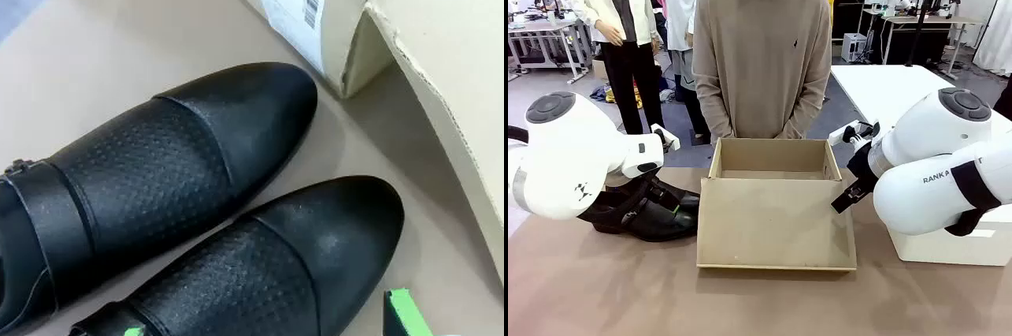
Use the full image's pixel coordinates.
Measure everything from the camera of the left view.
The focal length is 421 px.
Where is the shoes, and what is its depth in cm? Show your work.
Position in the image: (157, 178)
Edge pixels: (72, 143), (139, 264)
Span in pixels = sqrt((139 - 72)**2 + (264 - 143)**2) = 138 px
Actual span ~ 7.2 cm
Distance = focal length * actual span / span in pixels = 421 * 7.2 / 138 = 22.0 cm
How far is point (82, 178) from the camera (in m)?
0.19
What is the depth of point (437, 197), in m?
0.23
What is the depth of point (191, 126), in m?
0.21
